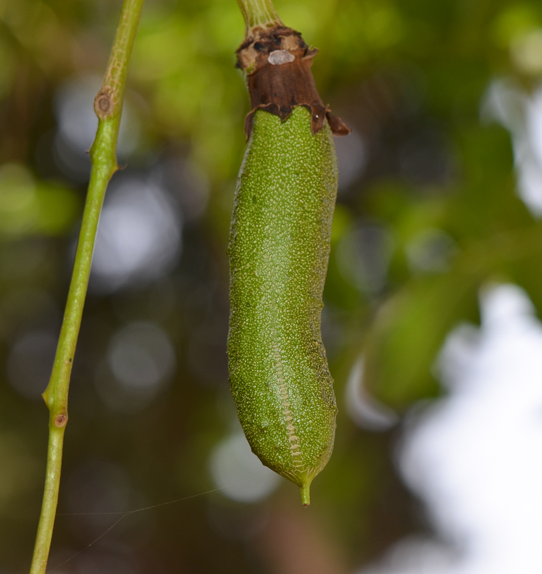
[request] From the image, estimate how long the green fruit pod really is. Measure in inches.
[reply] 5 inches.
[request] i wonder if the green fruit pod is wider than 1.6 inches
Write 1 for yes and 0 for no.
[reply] 0
